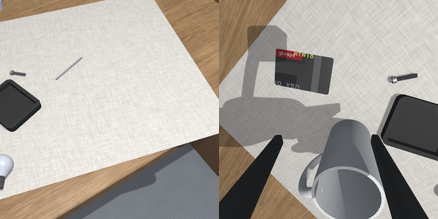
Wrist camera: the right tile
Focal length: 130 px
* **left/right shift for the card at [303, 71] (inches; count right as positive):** -1.6
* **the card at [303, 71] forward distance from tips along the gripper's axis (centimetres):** 9.4
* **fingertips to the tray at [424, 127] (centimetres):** 14.9
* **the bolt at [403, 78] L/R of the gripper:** right
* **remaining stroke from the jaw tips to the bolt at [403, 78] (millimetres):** 70
